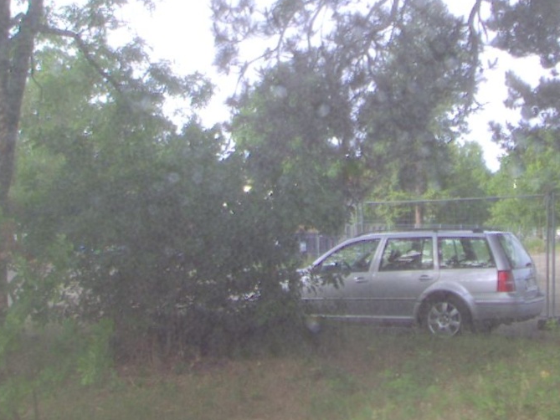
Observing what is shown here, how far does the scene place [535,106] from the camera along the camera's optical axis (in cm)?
1425

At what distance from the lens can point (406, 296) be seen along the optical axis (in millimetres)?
10810

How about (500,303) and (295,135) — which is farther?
(500,303)

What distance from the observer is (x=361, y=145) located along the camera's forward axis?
803 centimetres

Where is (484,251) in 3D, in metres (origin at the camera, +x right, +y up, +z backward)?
(2.59, -0.51, -10.37)

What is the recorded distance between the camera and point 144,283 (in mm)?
8399

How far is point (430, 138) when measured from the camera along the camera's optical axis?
396 inches

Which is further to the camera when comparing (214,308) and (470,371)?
(214,308)

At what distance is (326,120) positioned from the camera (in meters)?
8.51

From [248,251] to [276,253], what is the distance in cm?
73

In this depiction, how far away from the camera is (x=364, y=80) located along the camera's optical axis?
7.67 meters

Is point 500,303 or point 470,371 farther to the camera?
point 500,303

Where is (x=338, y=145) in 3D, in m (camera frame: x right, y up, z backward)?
(0.62, 0.66, -8.81)

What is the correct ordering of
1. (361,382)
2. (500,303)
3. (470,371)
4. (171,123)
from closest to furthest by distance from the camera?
(361,382) < (470,371) < (500,303) < (171,123)

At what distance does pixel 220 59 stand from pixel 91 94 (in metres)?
5.33

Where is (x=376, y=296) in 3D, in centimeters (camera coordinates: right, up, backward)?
(130, -113, -1103)

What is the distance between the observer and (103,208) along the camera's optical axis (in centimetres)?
838

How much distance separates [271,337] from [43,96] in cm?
529

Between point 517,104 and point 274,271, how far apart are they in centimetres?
651

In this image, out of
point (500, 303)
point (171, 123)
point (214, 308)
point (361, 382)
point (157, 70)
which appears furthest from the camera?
point (171, 123)

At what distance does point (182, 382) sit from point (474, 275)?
4347mm

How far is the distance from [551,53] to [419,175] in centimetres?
343

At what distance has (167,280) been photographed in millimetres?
7865
